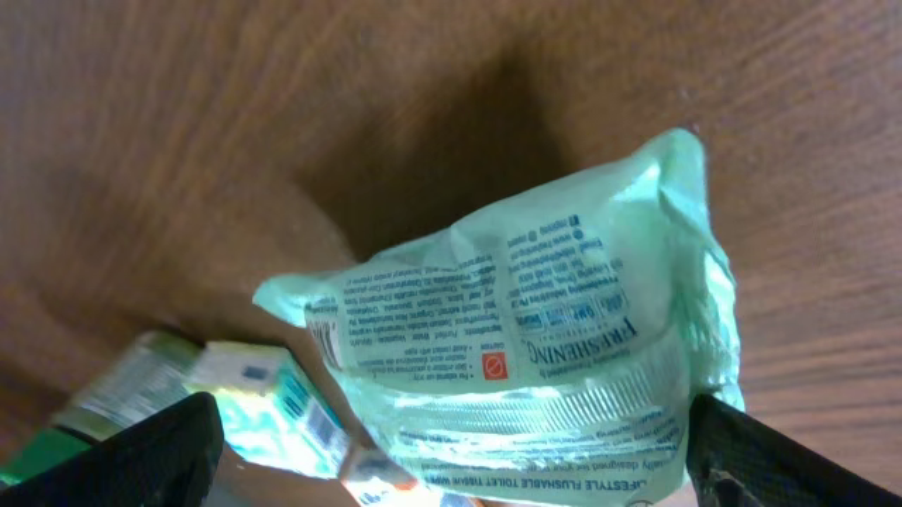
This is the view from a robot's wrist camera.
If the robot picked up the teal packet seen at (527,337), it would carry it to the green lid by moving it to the left in the frame.
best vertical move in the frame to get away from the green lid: up
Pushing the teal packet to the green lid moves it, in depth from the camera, farther
